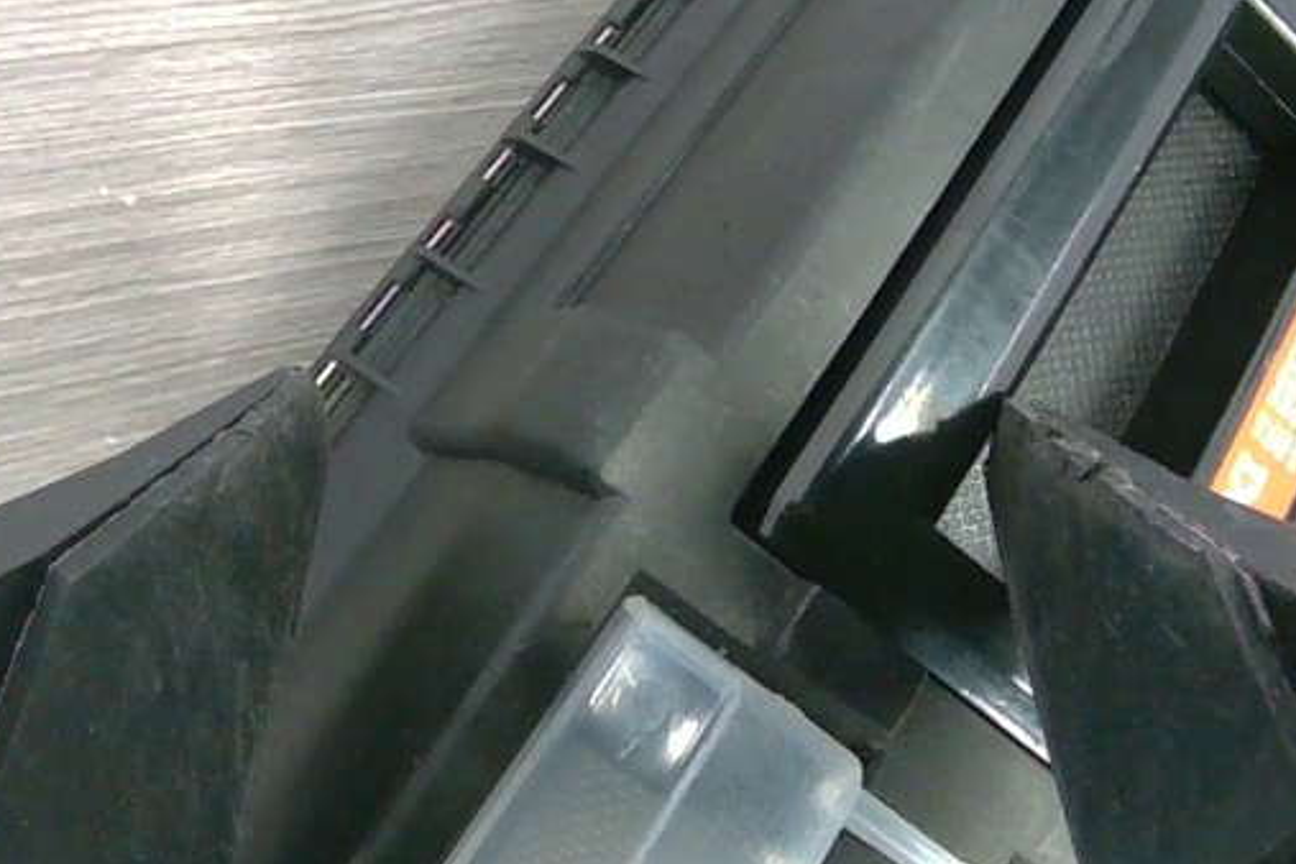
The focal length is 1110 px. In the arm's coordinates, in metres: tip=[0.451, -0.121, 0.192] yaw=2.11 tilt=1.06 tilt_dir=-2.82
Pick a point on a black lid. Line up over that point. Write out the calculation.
Black lid: at (829, 49)
Where the gripper would land: (658, 415)
Offset right in the picture ≈ 0.023 m
Offset up in the picture ≈ 0.053 m
Picture right, in the arm's axes = (cos(yaw), sin(yaw)) = (cos(2.11), sin(2.11)) = (-0.513, 0.858)
Picture up, in the arm's axes = (-sin(yaw), cos(yaw)) = (-0.858, -0.513)
Move = offset right × picture right + offset up × picture up = 0.023 × (-0.513, 0.858) + 0.053 × (-0.858, -0.513) = (-0.057, -0.007) m
Target = tip + move = (0.451, -0.121) + (-0.057, -0.007) = (0.394, -0.128) m
Distance to move = √((-0.057)² + (-0.007)²) = 0.057 m
Lined up already (within 0.02 m)? 0.057 ≥ 0.02, so no
